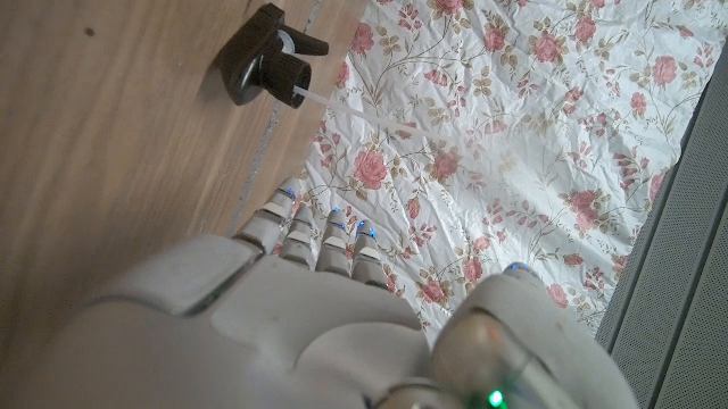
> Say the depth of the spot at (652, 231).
47.0 inches
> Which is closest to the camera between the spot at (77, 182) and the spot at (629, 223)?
The spot at (77, 182)
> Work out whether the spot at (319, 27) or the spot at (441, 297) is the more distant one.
The spot at (441, 297)
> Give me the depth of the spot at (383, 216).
22.7 inches
